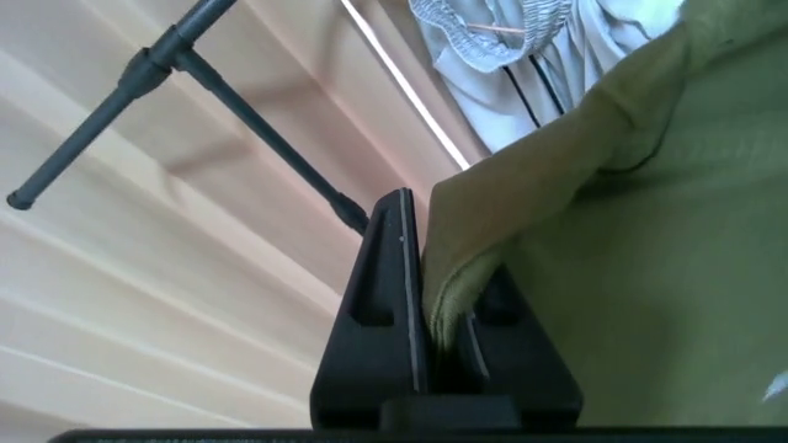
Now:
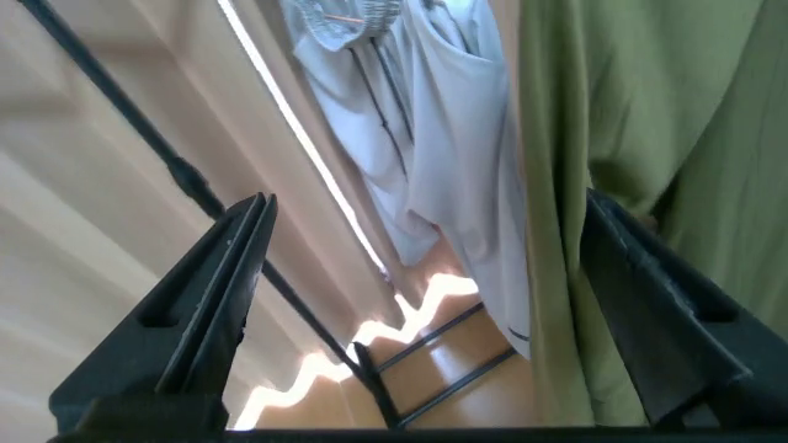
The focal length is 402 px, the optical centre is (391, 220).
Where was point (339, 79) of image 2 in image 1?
[485, 86]
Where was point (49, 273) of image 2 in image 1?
[243, 283]
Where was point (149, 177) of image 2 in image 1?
[310, 197]
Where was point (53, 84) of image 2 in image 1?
[230, 132]
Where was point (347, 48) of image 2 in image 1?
[498, 64]
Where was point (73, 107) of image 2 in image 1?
[246, 148]
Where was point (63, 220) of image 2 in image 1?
[249, 244]
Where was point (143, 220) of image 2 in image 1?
[308, 236]
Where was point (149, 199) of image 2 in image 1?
[311, 217]
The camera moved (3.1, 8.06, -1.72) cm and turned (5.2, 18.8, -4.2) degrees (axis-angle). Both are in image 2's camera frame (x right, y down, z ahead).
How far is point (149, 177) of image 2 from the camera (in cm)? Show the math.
In image 1: (310, 197)
Lens distortion: small
With the camera's turn undone = (310, 197) rotated by (-5.2, -18.8, 4.2) degrees = (158, 221)
Parallax in y = 221 - 177 = 44 px
Pixels from centre = 221 - 220 = 1 px
Depth = (focal length * move down - pixels from centre * move ahead) / parallax = (402 * 8.06 - 1 * (-1.72)) / 44 = (3240.12 - (-1.72)) / 44 = 3241.84 / 44 = 73.7 cm
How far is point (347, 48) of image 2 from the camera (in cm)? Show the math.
In image 1: (498, 64)
Lens distortion: small
With the camera's turn undone = (498, 64) rotated by (-5.2, -18.8, 4.2) degrees = (372, 112)
Parallax in y = 112 - 48 = 64 px
Pixels from centre = 112 - 220 = -108 px
Depth = (focal length * move down - pixels from centre * move ahead) / parallax = (402 * 8.06 - (-108) * (-1.72)) / 64 = (3240.12 - 185.76) / 64 = 3054.36 / 64 = 47.7 cm
